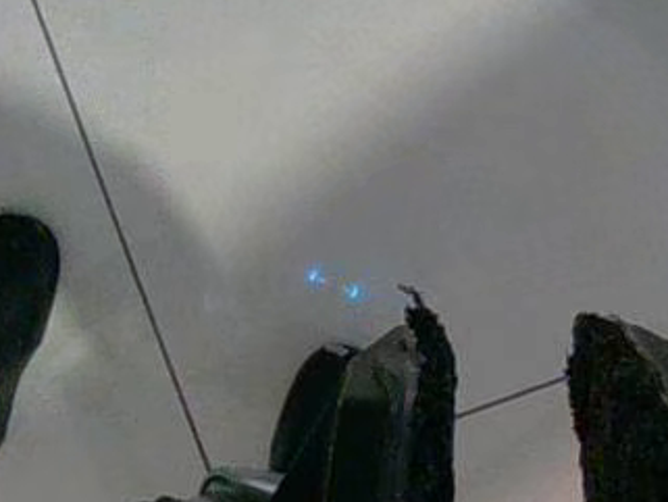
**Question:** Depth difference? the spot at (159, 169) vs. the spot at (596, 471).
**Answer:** 0.590 metres

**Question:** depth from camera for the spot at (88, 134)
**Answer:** 0.685 metres

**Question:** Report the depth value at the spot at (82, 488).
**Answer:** 0.701 metres

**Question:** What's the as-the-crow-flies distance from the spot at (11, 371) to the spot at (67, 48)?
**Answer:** 0.250 metres

